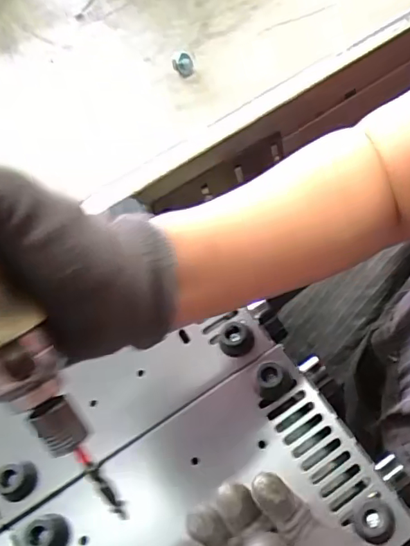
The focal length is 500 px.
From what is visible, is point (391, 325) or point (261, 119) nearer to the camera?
point (391, 325)

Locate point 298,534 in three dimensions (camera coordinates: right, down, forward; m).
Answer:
(0.051, 0.142, 0.255)

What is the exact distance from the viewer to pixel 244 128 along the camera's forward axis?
49.3 cm

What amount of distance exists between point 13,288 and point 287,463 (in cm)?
19.2

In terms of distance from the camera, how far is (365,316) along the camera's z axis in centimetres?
50.5

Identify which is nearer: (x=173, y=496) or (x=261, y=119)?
(x=173, y=496)

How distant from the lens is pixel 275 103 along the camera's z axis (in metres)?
0.494

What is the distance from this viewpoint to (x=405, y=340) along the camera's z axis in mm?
418

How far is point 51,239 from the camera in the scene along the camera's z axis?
0.203 meters

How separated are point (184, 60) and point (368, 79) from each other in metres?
0.190

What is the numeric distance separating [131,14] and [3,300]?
1.683 feet

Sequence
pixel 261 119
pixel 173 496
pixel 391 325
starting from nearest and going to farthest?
pixel 173 496 → pixel 391 325 → pixel 261 119

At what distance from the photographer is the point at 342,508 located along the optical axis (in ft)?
0.928

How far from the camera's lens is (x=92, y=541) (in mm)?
317

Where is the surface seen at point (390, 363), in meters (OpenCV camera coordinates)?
(0.176, 0.087, 0.444)

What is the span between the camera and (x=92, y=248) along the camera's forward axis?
21.1 cm

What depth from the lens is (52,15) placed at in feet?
2.136

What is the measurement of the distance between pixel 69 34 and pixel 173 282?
19.31 inches

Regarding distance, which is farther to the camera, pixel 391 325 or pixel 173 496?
pixel 391 325

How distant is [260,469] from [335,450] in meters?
0.049

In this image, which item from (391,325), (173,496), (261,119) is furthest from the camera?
(261,119)

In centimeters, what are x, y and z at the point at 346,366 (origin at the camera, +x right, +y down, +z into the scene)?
(16.4, 10.9, 54.7)

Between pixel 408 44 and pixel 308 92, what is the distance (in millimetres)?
133
